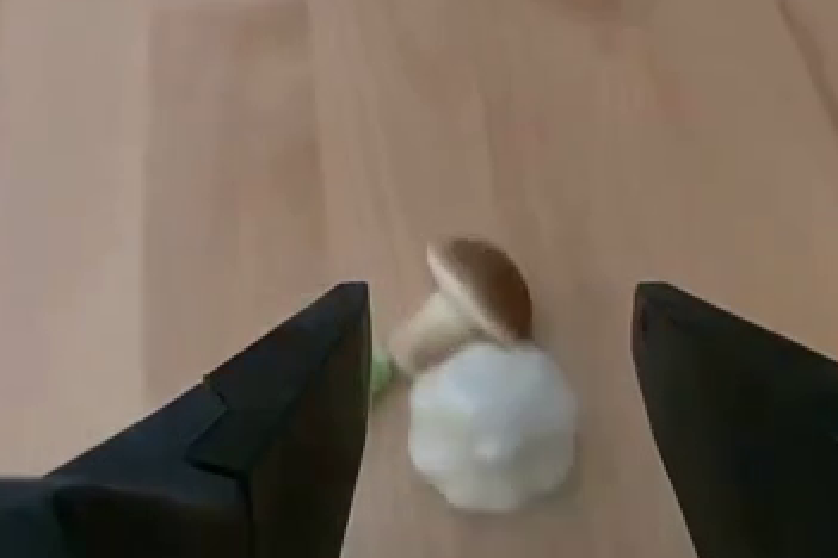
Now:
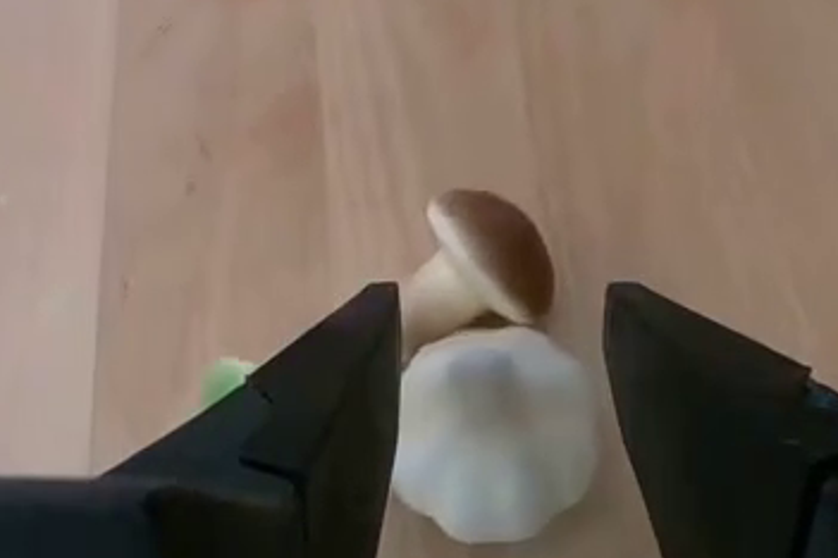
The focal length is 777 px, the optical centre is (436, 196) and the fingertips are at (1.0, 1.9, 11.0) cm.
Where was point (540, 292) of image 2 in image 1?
[522, 317]
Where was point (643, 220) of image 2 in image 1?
[588, 238]
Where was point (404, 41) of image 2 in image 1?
[388, 93]
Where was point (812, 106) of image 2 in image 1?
[726, 138]
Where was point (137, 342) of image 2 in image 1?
[177, 342]
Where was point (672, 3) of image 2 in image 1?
[611, 57]
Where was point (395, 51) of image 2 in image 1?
[380, 101]
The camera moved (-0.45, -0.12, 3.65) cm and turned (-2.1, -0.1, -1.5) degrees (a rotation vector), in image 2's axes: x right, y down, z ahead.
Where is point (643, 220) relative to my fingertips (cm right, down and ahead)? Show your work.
In image 1: (588, 238)
Lens distortion: small
Without the rotation = (588, 238) rotated by (2.1, 0.1, 1.5) degrees = (588, 213)
Shift in x = 588 - 643 = -55 px
Pixels from centre = 588 - 436 = 152 px
Depth = (focal length * move right - pixels from centre * move ahead) / shift = (777 * (-0.45) - 152 * 3.65) / (-55) = (-349.65 - 554.8) / (-55) = -904.45 / (-55) = 16.4 cm
Right of the camera = (x - centre x) * depth / focal length = (643 - 436) * 16.4 / 777 = 4.4 cm
Down from the camera = (y - centre y) * depth / focal length = (220 - 196) * 16.4 / 777 = 0.5 cm
From the fingertips = (right, down, depth) - fingertips = (4.4, 0.5, 16.4) - (1.0, 1.9, 11.0) = (3.4, -1.4, 5.4) cm
Between the fingers? no
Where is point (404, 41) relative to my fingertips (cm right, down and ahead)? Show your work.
In image 1: (388, 93)
Lens distortion: small
Without the rotation = (388, 93) rotated by (2.1, 0.1, 1.5) degrees = (392, 63)
Shift in y = 63 - 41 = 22 px
Pixels from centre = 63 - 196 = -133 px
Depth = (focal length * move down - pixels from centre * move ahead) / shift = (777 * (-0.12) - (-133) * 3.65) / 22 = (-93.24 - (-485.45)) / 22 = 392.21 / 22 = 17.8 cm
Right of the camera = (x - centre x) * depth / focal length = (404 - 436) * 17.8 / 777 = -0.7 cm
Down from the camera = (y - centre y) * depth / focal length = (41 - 196) * 17.8 / 777 = -3.6 cm
From the fingertips = (right, down, depth) - fingertips = (-0.7, -3.6, 17.8) - (1.0, 1.9, 11.0) = (-1.7, -5.5, 6.8) cm
Between the fingers? no
